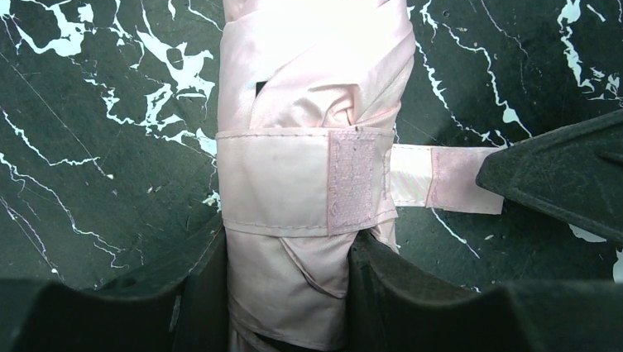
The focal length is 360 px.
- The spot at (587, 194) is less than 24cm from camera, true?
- yes
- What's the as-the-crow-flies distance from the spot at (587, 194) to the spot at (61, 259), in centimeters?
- 20.1cm
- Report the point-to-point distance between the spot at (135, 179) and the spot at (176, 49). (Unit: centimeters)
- 5.9cm
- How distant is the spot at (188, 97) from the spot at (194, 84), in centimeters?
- 0.6cm
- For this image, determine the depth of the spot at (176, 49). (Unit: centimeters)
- 15.0cm
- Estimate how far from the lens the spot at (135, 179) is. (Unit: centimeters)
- 15.0cm
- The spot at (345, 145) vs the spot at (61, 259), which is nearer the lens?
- the spot at (345, 145)
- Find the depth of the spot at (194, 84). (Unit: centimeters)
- 15.2cm
